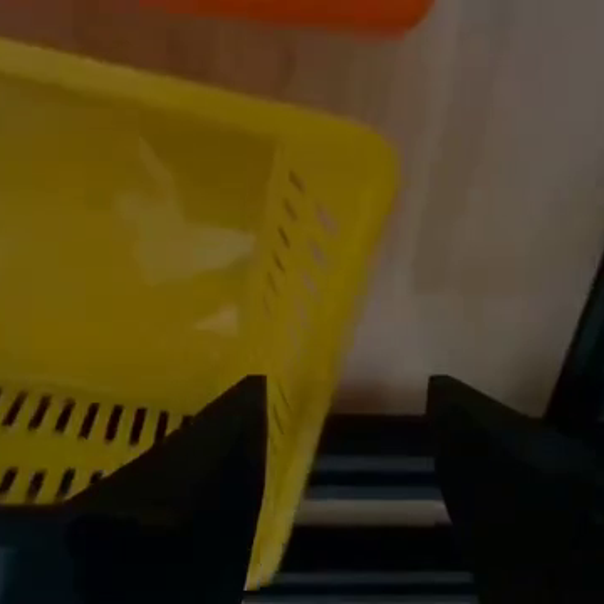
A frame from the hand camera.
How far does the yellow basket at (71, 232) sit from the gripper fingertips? Approx. 3.3 inches.
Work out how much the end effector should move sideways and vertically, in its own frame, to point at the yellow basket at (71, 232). 2.8 inches to the left; 1.0 inches up.
